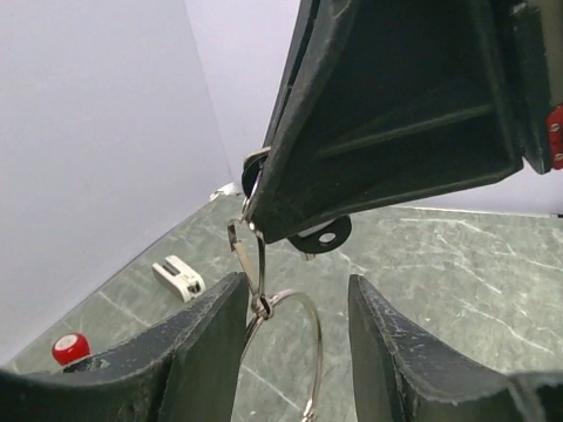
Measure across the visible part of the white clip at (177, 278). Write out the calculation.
Real span ~ 4.1 cm
Edge pixels: (169, 288), (188, 266)
Apparent span = sqrt((188 - 169)**2 + (288 - 266)**2) = 29 px
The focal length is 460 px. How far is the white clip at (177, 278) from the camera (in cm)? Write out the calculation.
Distance = focal length * real span / apparent span = 460 * 4.1 / 29 = 65.0 cm
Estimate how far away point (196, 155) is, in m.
0.898
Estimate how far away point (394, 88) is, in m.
0.116
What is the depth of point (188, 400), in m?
0.080
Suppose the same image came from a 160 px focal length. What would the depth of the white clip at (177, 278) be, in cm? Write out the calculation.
Distance = focal length * real span / apparent span = 160 * 4.1 / 29 = 22.6 cm
